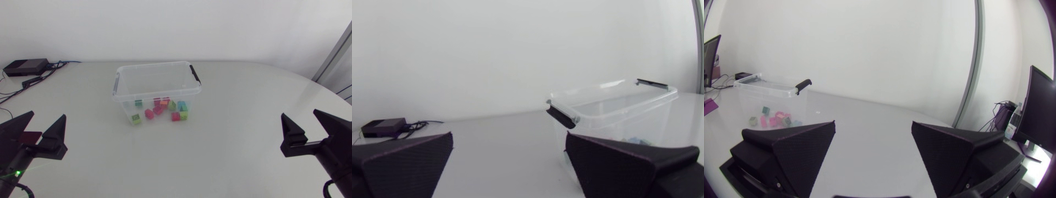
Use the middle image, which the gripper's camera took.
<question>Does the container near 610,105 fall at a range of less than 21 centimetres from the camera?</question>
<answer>No</answer>
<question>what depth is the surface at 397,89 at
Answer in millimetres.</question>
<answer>About 721 millimetres</answer>
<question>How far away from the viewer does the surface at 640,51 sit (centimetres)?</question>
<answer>About 83.1 centimetres</answer>
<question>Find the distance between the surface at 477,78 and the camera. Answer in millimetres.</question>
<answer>About 763 millimetres</answer>
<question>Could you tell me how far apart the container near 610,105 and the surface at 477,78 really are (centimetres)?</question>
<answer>About 55.3 centimetres</answer>
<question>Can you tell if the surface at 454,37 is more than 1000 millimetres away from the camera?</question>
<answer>No</answer>
